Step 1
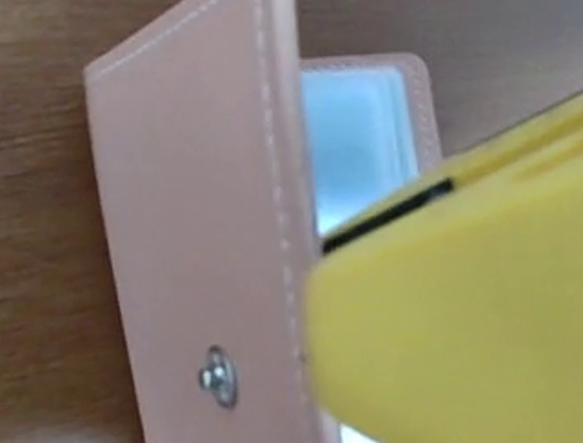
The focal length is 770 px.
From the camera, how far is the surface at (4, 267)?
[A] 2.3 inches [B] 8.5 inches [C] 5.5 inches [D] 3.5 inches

C

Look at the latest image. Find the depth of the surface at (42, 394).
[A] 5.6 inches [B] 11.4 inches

A

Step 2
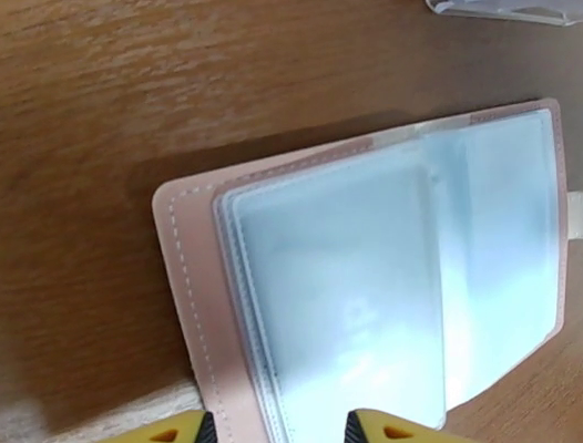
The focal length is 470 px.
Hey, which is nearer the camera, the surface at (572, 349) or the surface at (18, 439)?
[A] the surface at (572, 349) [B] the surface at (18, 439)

B

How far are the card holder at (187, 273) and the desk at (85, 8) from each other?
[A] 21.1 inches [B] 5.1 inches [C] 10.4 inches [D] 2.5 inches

D

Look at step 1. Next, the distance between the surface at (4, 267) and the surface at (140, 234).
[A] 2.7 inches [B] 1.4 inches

B

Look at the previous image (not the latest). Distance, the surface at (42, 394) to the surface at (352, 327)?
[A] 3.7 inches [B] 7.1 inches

A

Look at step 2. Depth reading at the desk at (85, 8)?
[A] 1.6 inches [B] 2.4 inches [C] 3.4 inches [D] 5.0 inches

C

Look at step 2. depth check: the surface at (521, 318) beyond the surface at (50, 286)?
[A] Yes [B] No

A

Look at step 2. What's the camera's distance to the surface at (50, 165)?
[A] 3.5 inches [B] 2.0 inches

A

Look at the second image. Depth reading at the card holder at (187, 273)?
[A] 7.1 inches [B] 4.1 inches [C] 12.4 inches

B

